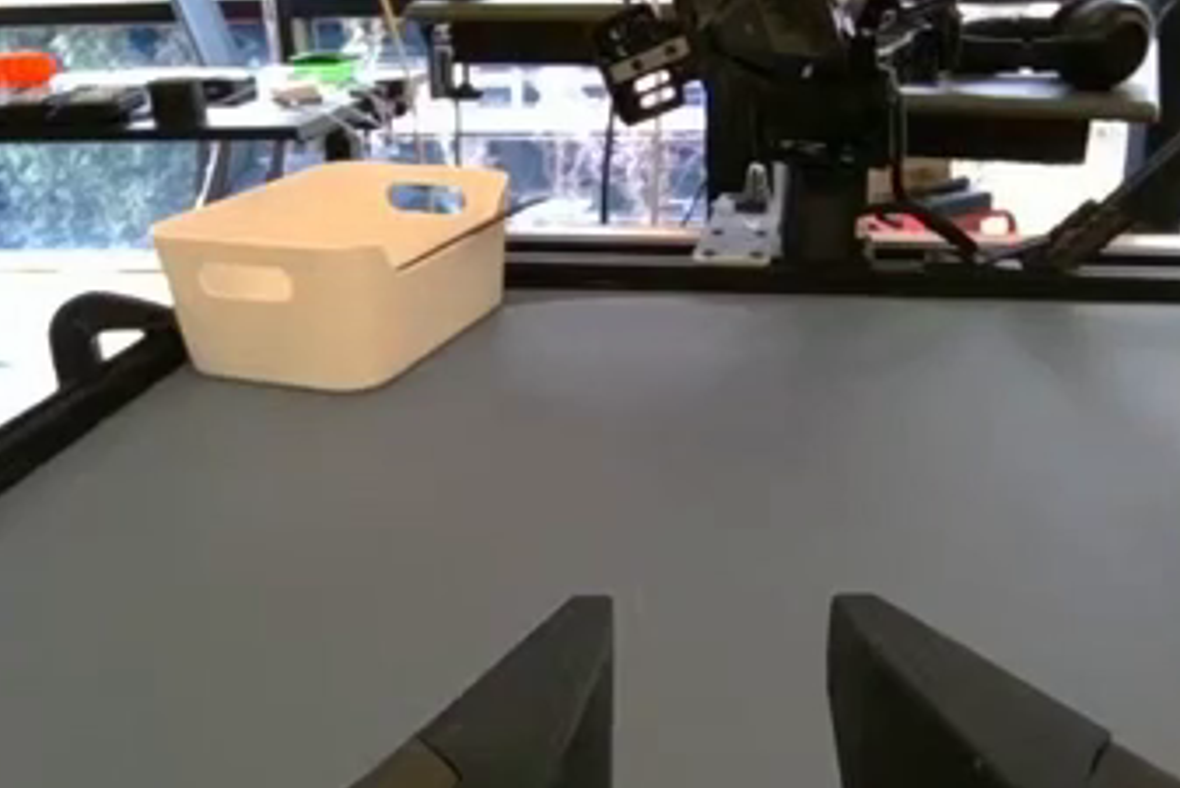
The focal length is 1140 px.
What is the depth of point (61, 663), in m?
0.383
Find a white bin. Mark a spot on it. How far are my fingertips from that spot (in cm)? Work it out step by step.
Where the fingertips would meet: pixel (717, 640), depth ≈ 11.0 cm
White bin: pixel (327, 285), depth ≈ 56.8 cm
Ahead = object depth - fingertip depth = 56.8 - 11.0 = 45.8 cm
Right of the fingertips ≈ -15.3 cm
Down from the fingertips ≈ -9.8 cm
Distance = √(ahead² + right² + down²) = √(45.8² + (-15.3)² + (-9.8)²) = 49.3 cm
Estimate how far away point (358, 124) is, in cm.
218.4
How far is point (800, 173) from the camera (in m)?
0.710
